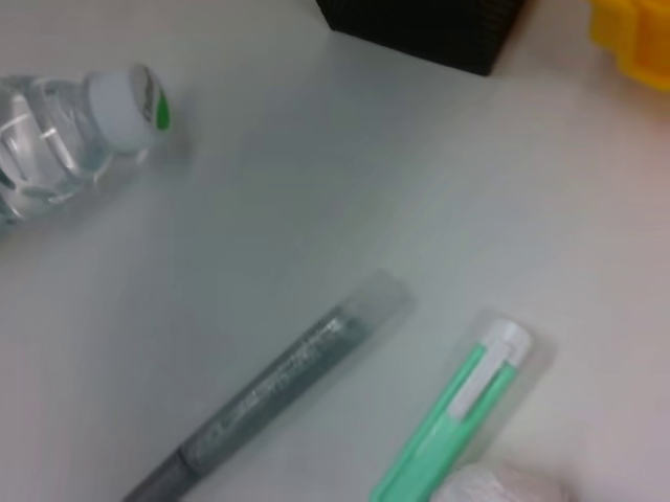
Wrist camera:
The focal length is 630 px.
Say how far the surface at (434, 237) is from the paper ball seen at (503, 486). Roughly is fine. Close to 0.09 m.
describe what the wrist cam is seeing A pale surface with a clear plastic bottle on its side, a dark pen-like object, a green and white stick-shaped tool, a crumpled white item, and parts of a black object and a yellow one at the top edge.
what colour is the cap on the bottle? The bottle's cap is white with a bit of green on top.
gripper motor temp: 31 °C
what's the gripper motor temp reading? 31 °C
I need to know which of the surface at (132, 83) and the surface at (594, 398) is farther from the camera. It's the surface at (132, 83).
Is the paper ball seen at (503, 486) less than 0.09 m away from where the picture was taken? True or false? False.
